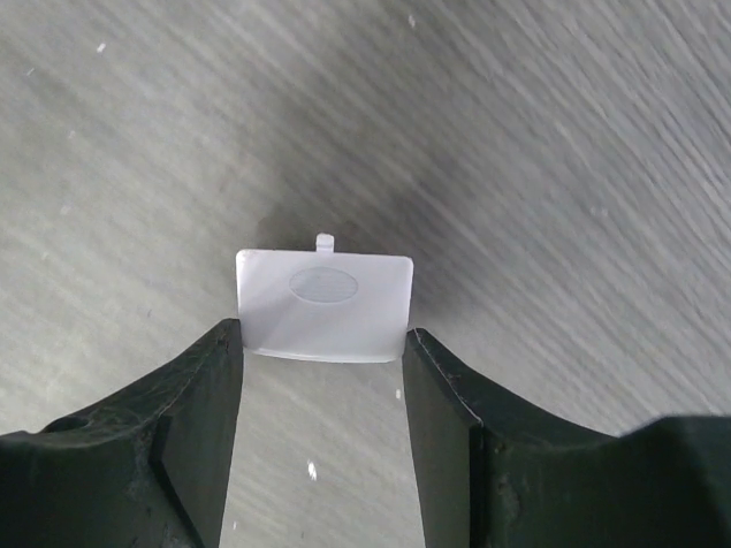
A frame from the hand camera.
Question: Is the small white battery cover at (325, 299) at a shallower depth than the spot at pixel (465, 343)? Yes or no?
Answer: yes

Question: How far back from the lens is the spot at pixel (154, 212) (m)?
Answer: 0.143 m

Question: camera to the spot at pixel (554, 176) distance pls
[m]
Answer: 0.138 m

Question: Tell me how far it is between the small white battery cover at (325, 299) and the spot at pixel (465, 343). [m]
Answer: 0.052 m

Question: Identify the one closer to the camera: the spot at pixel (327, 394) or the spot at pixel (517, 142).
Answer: the spot at pixel (517, 142)

